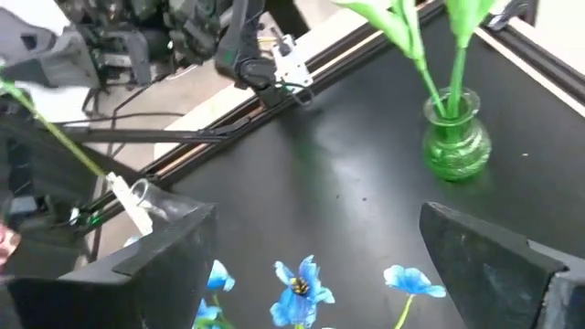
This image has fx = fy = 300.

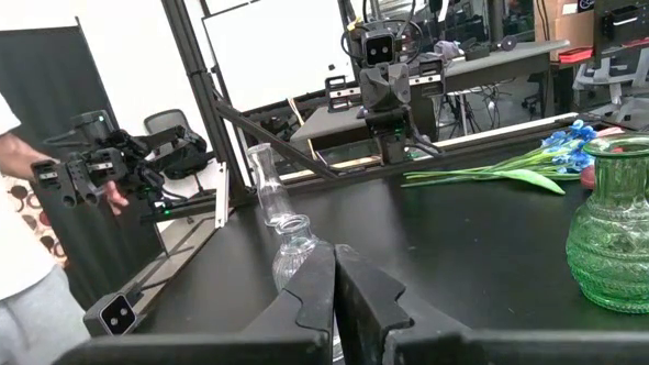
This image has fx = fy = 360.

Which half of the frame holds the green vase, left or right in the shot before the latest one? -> right
